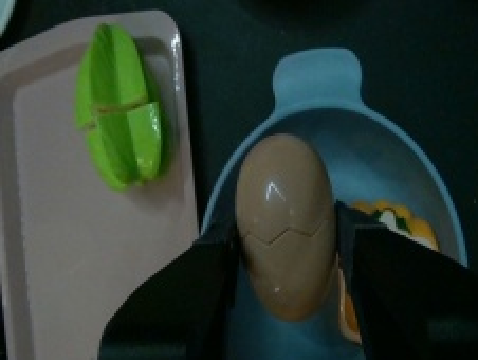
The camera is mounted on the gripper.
Q1. The green vegetable less wide than 9.1 centimetres?
1. Yes
2. No
A1. 1.

Q2. What distance is there between the egg at [282, 229] and the pink tray at [85, 234]?
1. 10.9 centimetres
2. 17.3 centimetres
A2. 2.

Q3. Of the egg and the green vegetable, which is a longer way from the camera?
1. the egg
2. the green vegetable
A3. 2.

